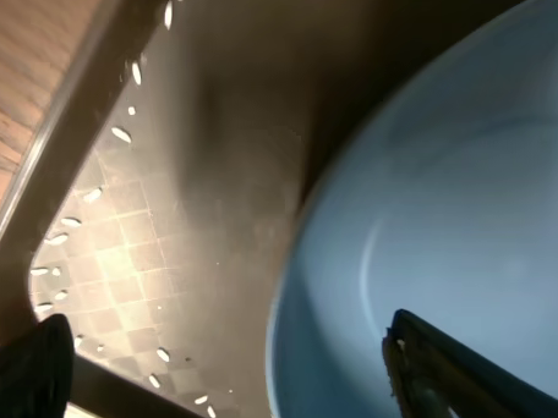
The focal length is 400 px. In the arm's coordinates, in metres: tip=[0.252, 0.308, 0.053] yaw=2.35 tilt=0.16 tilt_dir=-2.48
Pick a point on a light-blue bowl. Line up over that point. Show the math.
Light-blue bowl: pixel (459, 232)
Spot straight below the gripper: (220, 250)
Gap right in the picture: about 0.088 m
Gap up in the picture: about 0.010 m
Picture right, in the arm's axes = (cos(yaw), sin(yaw)) = (cos(2.35), sin(2.35)) = (-0.703, 0.711)
Picture up, in the arm's axes = (-sin(yaw), cos(yaw)) = (-0.711, -0.703)
Move = gap right * picture right + gap up * picture up = 0.088 * (-0.703, 0.711) + 0.010 * (-0.711, -0.703) = (-0.069, 0.056) m
Target = tip + move = (0.252, 0.308) + (-0.069, 0.056) = (0.183, 0.364) m
Length of the move = sqrt((-0.069)^2 + 0.056^2) = 0.089 m
Lined up already (within 0.02 m)? 0.089 >= 0.02, so no
